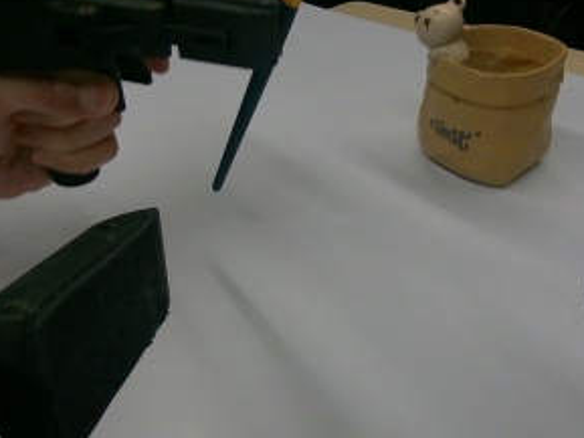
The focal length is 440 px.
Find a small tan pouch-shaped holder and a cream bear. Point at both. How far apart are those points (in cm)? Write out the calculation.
Small tan pouch-shaped holder: pixel (488, 99), depth: about 24.0 cm
Cream bear: pixel (441, 25), depth: about 24.5 cm
Offset across the image: about 4.9 cm
Depth offset = 24.5 - 24.0 = 0.5 cm
Distance = sqrt(offset across the image^2 + depth offset^2) = sqrt(4.9^2 + 0.5^2) = 4.9 cm
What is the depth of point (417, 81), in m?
0.41
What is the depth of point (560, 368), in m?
0.18
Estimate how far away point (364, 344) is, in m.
0.20
